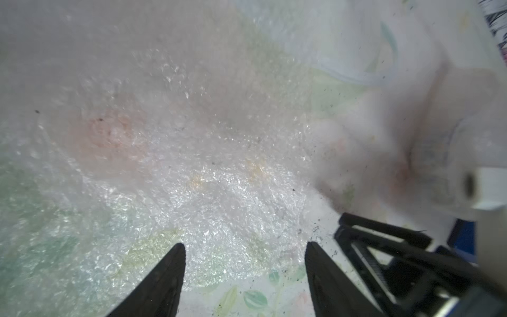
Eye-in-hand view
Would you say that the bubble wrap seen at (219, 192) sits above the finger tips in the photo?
Yes.
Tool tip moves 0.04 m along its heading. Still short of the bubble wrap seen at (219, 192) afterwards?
Yes.
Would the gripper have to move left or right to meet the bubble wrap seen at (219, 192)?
Left.
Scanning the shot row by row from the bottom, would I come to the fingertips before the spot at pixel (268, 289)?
No.
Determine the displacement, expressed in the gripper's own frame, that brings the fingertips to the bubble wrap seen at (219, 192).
Left by 0.028 m, down by 0.020 m and forward by 0.075 m.
